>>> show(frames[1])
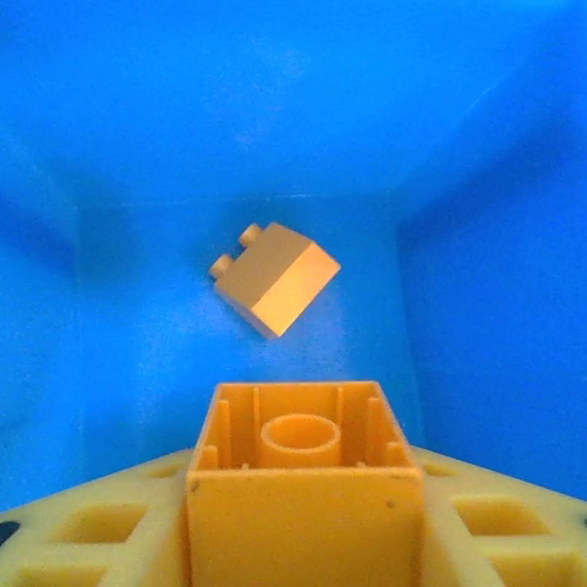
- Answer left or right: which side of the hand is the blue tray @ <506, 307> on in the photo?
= right
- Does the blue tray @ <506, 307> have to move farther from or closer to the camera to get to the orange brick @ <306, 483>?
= closer
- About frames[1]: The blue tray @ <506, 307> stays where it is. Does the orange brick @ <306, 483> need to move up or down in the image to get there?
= up
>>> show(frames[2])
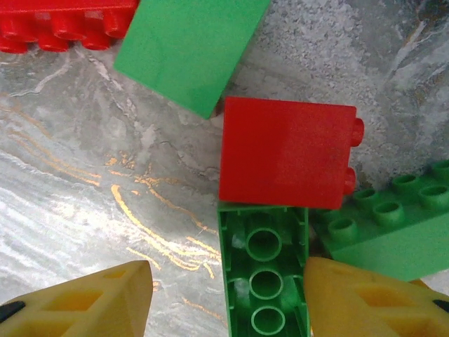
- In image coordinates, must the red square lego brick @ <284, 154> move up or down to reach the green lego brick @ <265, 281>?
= down
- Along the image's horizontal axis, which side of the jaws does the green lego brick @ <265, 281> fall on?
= right
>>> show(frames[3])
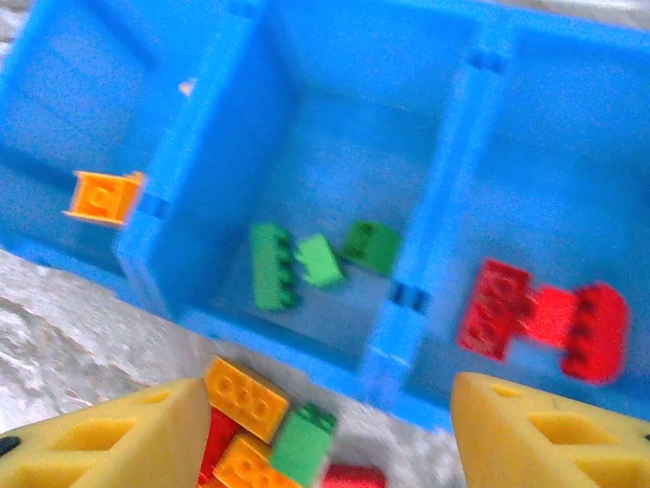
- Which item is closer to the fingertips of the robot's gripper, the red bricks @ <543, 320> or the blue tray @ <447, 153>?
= blue tray
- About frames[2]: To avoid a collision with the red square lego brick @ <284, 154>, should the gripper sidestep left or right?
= left
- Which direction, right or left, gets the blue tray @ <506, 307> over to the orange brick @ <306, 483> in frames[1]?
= left
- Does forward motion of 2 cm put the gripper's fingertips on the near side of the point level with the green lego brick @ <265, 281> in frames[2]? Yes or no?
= no
